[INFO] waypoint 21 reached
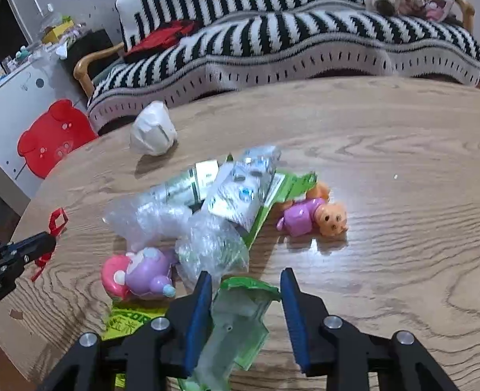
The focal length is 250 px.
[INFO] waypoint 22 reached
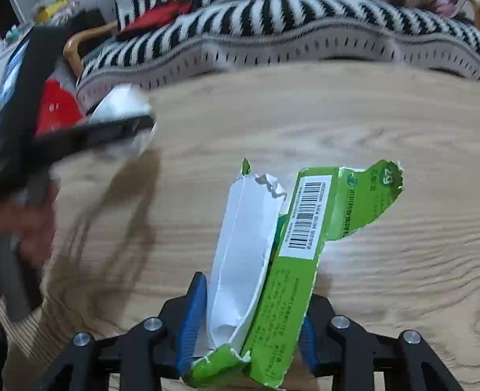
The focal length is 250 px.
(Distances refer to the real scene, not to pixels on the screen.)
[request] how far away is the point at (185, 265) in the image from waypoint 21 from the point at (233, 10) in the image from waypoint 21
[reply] roughly 123.8 centimeters
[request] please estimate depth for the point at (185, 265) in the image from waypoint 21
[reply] roughly 15.0 centimeters
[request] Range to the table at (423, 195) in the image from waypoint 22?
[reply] roughly 16.3 centimeters
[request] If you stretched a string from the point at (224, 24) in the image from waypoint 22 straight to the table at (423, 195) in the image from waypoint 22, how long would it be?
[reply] roughly 72.3 centimeters
